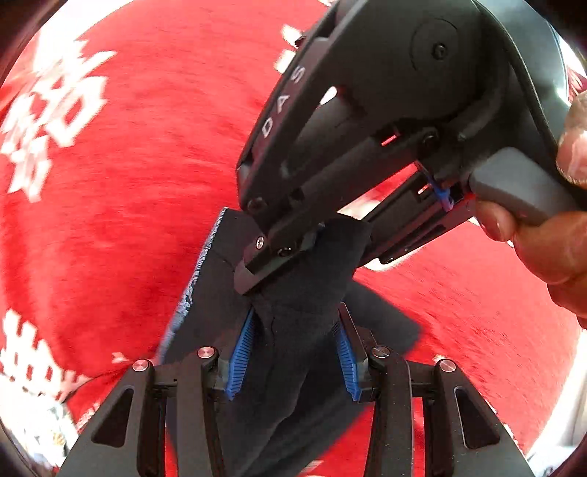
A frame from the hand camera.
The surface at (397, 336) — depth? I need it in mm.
It's about 186 millimeters away.
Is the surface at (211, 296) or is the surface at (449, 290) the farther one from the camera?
I'd go with the surface at (449, 290).
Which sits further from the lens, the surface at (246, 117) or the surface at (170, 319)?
The surface at (170, 319), by depth.
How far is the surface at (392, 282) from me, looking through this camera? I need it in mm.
It's about 277 millimeters away.
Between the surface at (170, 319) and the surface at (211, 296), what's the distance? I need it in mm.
The distance is about 207 millimeters.
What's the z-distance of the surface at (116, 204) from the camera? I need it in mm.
It's roughly 201 millimeters from the lens.
